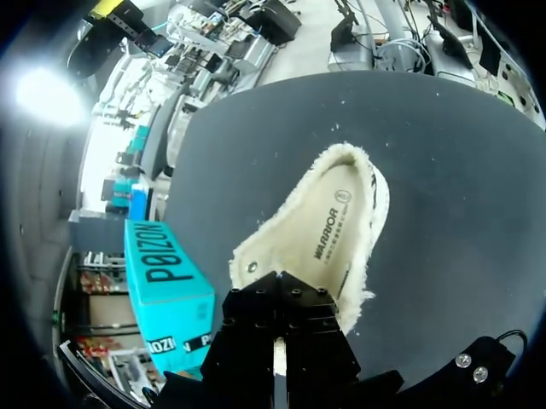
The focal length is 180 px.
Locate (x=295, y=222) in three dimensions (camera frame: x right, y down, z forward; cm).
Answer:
(1.6, 1.2, 15.3)

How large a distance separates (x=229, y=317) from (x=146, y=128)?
2.708m

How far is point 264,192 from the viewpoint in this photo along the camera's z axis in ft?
0.840

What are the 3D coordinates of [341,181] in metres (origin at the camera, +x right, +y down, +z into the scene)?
(0.059, -0.026, 0.157)

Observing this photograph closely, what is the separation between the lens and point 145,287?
23.0 cm

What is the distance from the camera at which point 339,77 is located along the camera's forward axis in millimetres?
193

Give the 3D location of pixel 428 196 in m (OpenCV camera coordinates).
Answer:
(0.141, -0.012, 0.124)

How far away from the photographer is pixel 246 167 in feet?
0.946

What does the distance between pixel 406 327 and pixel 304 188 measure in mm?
178

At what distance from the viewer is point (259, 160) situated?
0.885 feet

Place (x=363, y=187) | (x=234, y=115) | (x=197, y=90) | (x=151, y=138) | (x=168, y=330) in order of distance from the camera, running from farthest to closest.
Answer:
(x=197, y=90), (x=151, y=138), (x=234, y=115), (x=168, y=330), (x=363, y=187)

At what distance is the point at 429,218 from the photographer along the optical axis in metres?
0.122

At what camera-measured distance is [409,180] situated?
5.42 inches

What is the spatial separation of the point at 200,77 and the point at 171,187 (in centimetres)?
279.1

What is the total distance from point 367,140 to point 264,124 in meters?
0.172

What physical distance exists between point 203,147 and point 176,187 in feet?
0.622

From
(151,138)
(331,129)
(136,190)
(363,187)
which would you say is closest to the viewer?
(363,187)

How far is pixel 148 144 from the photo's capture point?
140.8 centimetres

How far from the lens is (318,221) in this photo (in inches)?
6.53

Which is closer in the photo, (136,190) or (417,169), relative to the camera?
(417,169)

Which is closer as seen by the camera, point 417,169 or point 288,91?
point 417,169

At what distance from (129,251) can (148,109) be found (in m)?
3.942
